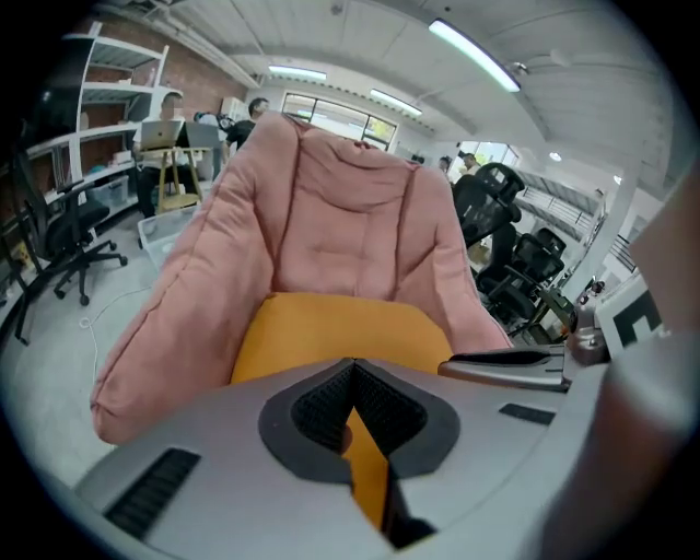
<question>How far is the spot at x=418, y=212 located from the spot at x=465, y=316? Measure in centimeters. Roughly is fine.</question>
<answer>Best guess: 33 cm.</answer>
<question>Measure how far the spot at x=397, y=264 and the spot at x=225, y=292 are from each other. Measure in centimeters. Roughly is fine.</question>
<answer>About 44 cm apart.</answer>
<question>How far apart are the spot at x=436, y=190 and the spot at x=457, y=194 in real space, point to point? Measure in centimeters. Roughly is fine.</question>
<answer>Approximately 42 cm.</answer>
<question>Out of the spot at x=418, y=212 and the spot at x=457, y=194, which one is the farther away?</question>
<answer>It's the spot at x=457, y=194.</answer>
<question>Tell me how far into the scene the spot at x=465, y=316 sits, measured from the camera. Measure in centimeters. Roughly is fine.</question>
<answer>30 cm, roughly.</answer>
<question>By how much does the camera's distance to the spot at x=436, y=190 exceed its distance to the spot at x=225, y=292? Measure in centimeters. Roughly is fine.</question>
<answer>28 cm, approximately.</answer>
